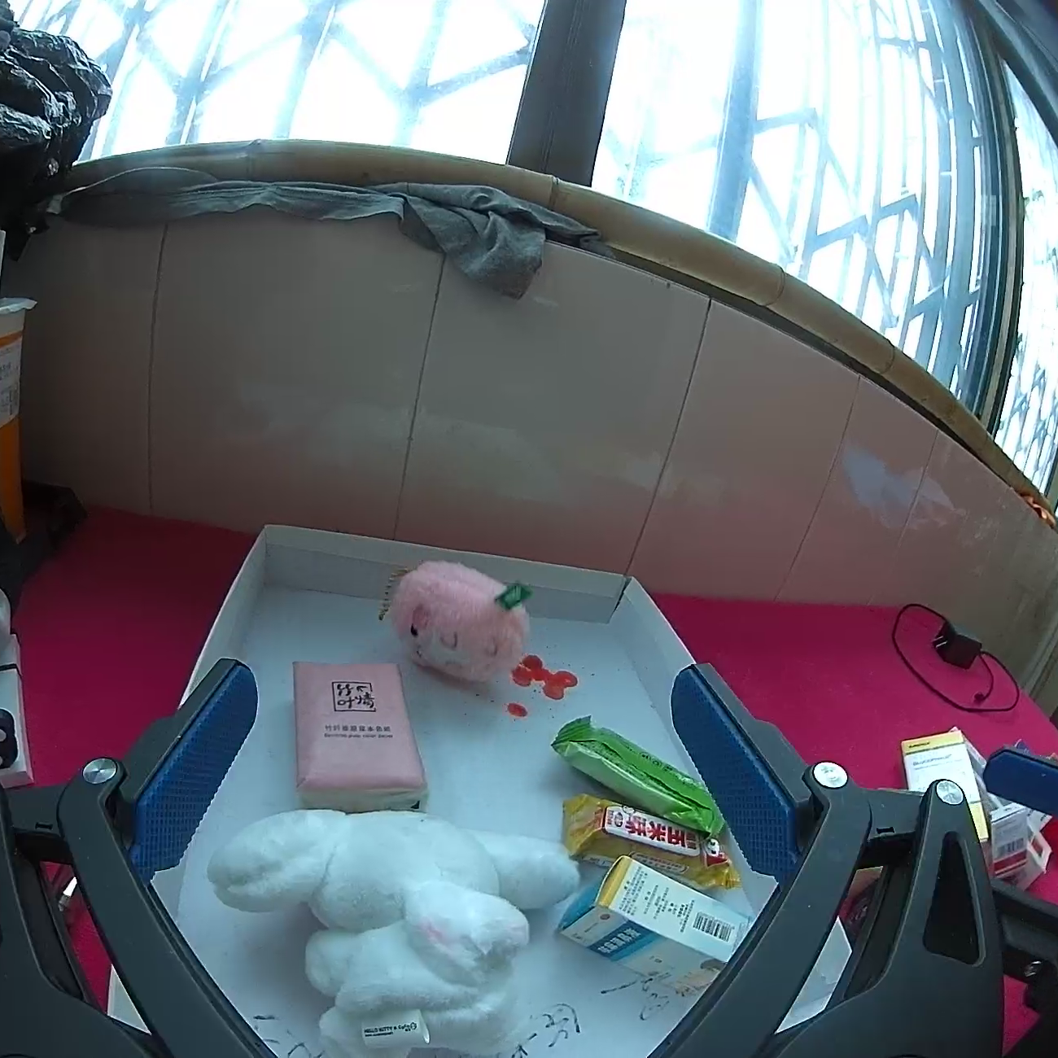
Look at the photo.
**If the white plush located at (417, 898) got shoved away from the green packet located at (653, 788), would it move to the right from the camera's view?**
no

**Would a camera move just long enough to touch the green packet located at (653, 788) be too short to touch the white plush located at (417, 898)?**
no

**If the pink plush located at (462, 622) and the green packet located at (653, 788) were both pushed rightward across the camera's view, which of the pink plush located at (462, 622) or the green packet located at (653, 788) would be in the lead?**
the green packet

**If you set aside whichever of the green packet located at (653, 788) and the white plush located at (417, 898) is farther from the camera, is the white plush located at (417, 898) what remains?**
yes

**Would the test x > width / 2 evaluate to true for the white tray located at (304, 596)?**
no

